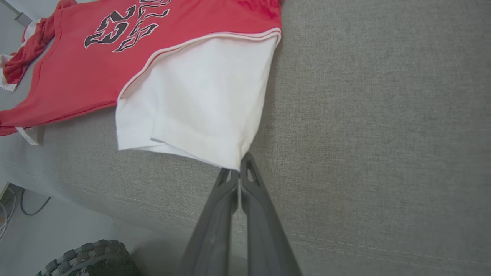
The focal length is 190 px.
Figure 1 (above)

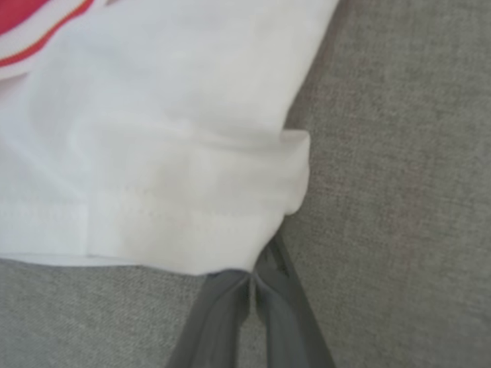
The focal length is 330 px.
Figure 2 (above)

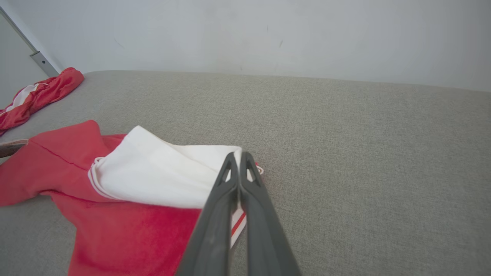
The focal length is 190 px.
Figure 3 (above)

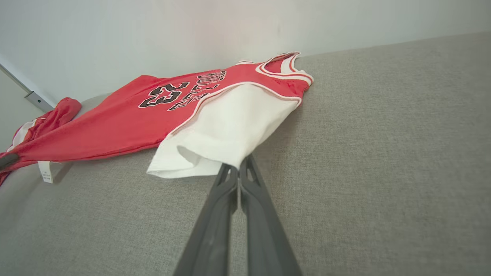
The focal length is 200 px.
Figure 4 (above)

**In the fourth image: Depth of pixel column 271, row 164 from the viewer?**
17.6cm

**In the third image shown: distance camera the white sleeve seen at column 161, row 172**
13.5cm

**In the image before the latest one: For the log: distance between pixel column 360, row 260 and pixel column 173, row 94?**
33.9cm

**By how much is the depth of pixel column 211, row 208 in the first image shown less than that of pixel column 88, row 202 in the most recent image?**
14.7cm

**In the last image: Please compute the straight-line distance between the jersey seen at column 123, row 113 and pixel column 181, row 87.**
10.5cm

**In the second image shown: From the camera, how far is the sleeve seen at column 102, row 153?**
9.0cm

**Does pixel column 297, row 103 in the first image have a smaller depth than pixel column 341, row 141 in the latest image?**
yes

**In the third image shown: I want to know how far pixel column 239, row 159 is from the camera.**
9.1cm

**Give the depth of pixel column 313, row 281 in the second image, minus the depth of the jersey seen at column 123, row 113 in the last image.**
-23.2cm

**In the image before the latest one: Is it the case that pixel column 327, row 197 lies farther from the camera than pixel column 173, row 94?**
no

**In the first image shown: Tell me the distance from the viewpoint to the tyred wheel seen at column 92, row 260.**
36.3cm

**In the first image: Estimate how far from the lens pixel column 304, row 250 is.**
13.1cm

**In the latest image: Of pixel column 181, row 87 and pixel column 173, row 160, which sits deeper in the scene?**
pixel column 181, row 87

